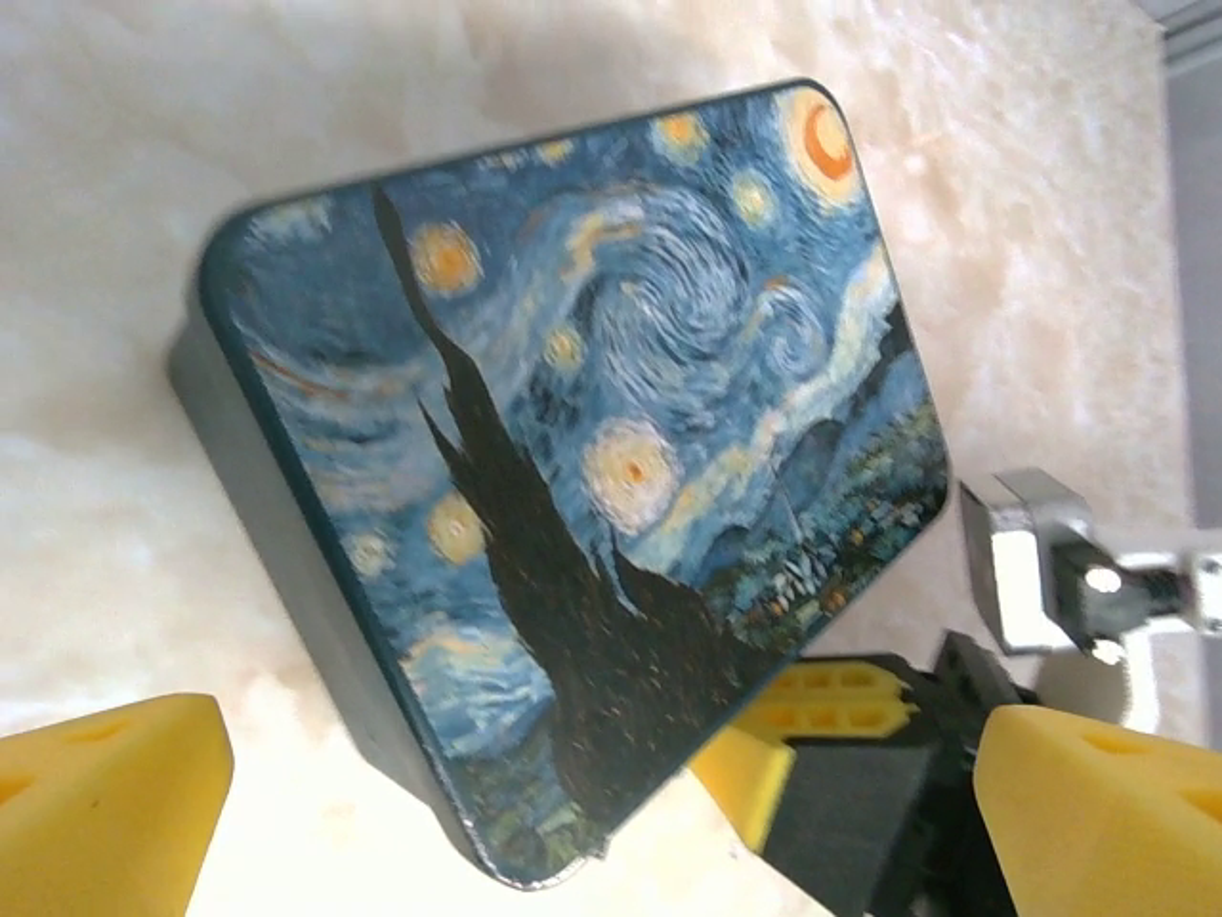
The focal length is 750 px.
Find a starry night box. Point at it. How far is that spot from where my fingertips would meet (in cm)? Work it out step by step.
Where the fingertips would meet: pixel (604, 739), depth ≈ 9.4 cm
Starry night box: pixel (566, 421), depth ≈ 14.5 cm
Forward = object depth − fingertip depth = 14.5 − 9.4 = 5.1 cm
Right of the fingertips ≈ -0.7 cm
Down from the fingertips ≈ -4.3 cm
Distance = √(forward² + right² + down²) = √(5.1² + (-0.7)² + (-4.3)²) = 6.7 cm
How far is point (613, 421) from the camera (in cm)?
15.2
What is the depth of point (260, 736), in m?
0.179
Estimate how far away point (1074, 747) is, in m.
0.077
